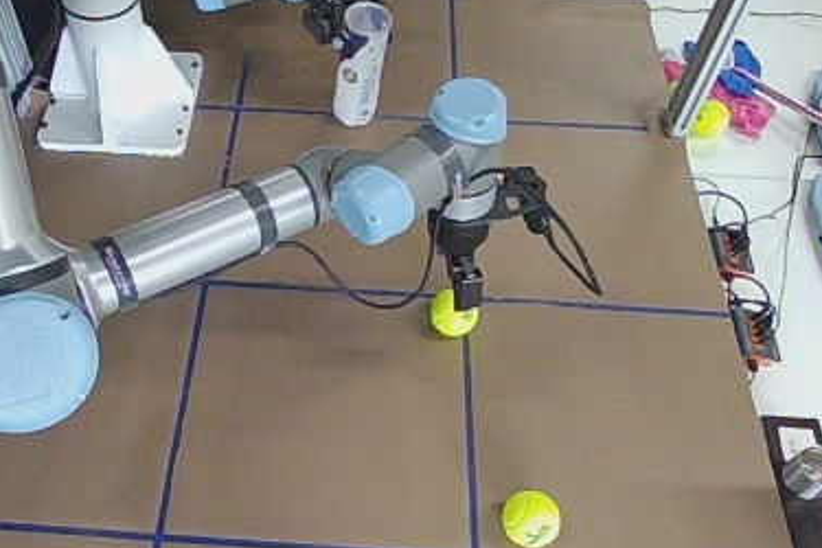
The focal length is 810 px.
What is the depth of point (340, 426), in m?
1.110
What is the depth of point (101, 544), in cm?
101.8
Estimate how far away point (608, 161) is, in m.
1.408
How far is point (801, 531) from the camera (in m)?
1.054
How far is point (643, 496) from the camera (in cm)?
105.7
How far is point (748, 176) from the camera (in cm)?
152.9
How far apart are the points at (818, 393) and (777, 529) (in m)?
0.333
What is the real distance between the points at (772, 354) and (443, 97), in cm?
81.4
